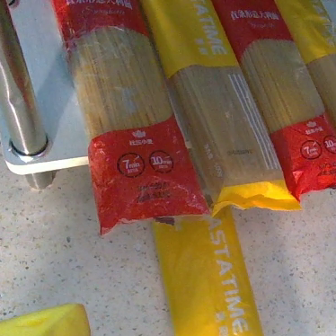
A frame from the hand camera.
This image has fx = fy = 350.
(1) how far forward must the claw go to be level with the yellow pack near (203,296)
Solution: 17.5 cm
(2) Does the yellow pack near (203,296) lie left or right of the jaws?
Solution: left
